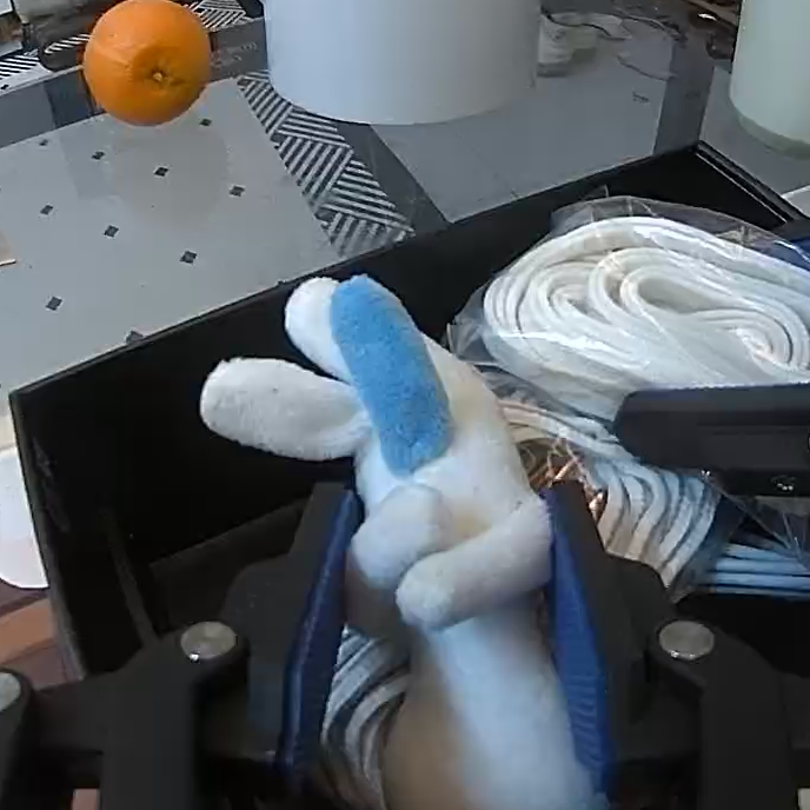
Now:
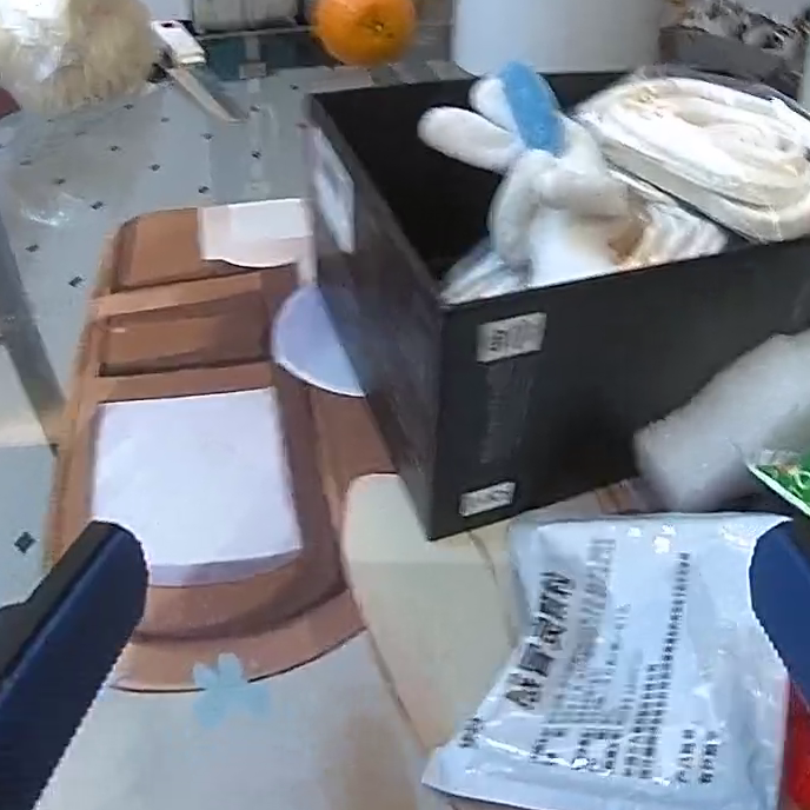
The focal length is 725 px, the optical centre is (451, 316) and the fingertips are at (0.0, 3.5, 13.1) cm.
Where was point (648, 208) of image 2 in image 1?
[598, 471]
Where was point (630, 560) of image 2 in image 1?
out of view
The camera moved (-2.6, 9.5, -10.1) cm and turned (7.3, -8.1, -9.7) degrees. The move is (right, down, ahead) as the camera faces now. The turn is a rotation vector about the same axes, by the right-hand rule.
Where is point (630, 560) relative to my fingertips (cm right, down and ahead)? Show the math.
In image 1: out of view, so can't triangulate
Depth by eye ≈ 15.8 cm
Right of the camera ≈ 4.2 cm
Down from the camera ≈ 5.7 cm
Offset = (right, down, depth) − fingertips = (4.2, 5.7, 15.8) − (0.0, 3.5, 13.1) = (4.2, 2.2, 2.7) cm
Between the fingers? no
